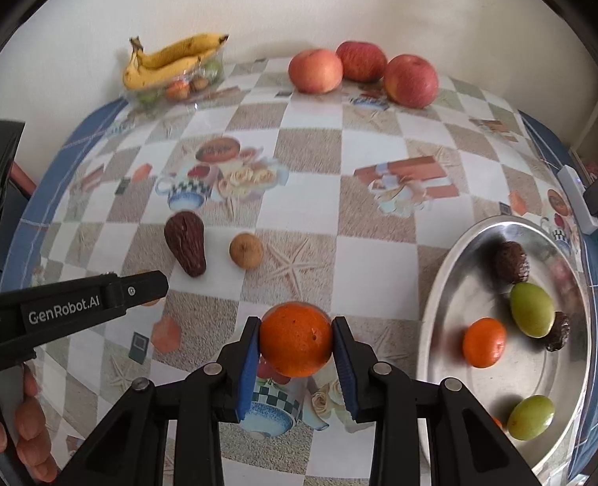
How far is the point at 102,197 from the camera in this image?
0.243 m

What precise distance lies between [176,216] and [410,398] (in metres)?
0.193

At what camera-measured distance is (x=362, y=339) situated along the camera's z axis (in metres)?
0.155

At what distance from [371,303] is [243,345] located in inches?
4.19

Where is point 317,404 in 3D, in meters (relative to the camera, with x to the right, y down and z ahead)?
(0.013, 0.108, 0.137)

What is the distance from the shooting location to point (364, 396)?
65 mm

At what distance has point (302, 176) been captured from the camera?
0.219 m

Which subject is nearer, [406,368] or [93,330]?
[406,368]

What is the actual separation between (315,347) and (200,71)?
1.337 ft

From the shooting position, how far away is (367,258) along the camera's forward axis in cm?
18.1

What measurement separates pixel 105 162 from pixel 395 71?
437mm

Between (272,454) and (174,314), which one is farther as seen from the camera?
(174,314)

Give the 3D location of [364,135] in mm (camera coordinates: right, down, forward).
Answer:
(69, -115, 234)

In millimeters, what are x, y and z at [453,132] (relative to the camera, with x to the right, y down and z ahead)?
(192, -142, 236)

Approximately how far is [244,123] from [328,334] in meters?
0.255

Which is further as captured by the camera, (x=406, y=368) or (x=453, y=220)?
(x=453, y=220)

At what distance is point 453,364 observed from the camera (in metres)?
0.137

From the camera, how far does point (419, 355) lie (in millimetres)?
117

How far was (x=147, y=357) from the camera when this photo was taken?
155mm

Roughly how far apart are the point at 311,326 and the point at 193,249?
11.5 cm

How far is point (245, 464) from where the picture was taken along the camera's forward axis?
11.5 cm
